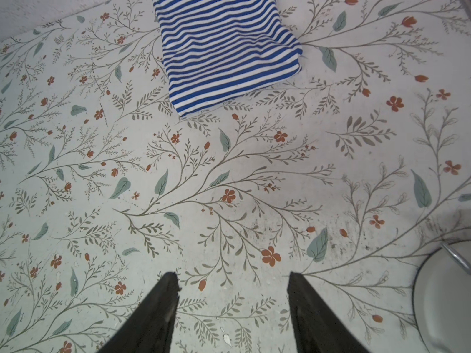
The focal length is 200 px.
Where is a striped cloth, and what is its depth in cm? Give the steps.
Position in the image: (230, 49)
Opposite edges: (163, 58), (294, 37)
Apparent span = √((294 - 163)² + (58 - 37)²) = 133 px
True span ≈ 17.4 cm
Distance = focal length × true span / apparent span = 200 × 17.4 / 133 = 26.2 cm
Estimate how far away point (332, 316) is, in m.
0.067
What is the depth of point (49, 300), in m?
0.249
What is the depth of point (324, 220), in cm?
20.6
